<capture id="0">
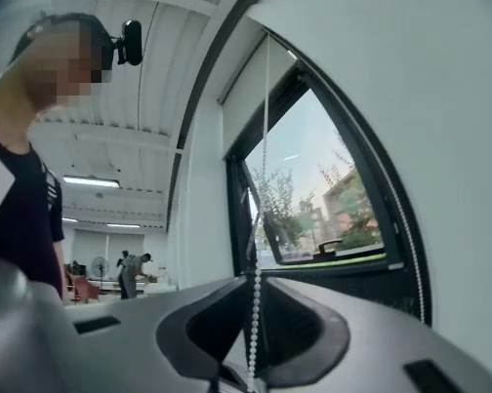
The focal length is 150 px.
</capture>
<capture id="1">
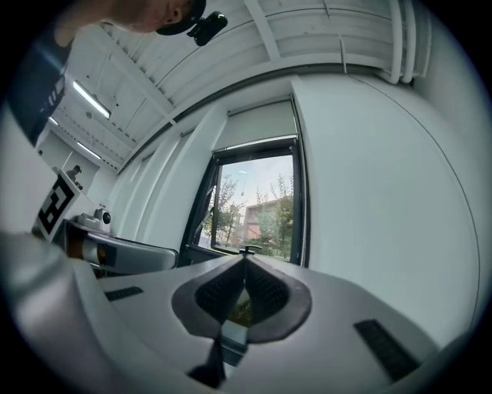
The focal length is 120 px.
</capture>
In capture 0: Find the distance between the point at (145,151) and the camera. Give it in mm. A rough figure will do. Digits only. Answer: 2123
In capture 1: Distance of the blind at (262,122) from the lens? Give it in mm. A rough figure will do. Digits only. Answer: 910
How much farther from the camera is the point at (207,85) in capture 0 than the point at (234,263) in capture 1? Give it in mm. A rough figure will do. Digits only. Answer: 1073
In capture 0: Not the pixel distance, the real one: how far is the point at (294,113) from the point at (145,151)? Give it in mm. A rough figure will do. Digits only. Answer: 2394
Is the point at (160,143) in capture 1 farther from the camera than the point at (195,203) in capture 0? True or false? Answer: true
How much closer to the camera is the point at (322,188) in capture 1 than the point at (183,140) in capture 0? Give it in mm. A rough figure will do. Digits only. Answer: 1652
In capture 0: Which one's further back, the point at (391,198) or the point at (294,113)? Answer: point at (294,113)
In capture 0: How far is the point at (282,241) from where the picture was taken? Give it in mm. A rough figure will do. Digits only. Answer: 788
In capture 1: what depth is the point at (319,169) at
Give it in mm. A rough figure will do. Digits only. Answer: 314
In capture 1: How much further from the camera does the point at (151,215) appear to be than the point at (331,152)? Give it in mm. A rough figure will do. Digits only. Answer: 258
